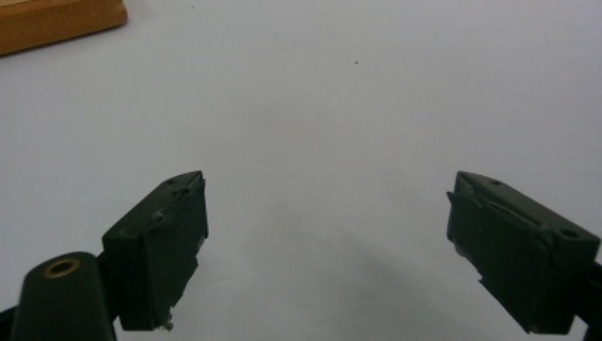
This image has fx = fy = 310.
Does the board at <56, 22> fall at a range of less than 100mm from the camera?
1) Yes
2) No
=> 2)
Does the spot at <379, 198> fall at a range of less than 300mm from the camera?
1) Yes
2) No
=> 1)
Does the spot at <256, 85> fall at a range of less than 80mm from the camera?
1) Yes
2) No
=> 2)
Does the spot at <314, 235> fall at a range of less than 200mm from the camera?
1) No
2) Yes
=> 2)
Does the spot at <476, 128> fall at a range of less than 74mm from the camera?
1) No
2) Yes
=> 1)
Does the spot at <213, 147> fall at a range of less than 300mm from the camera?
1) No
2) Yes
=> 2)
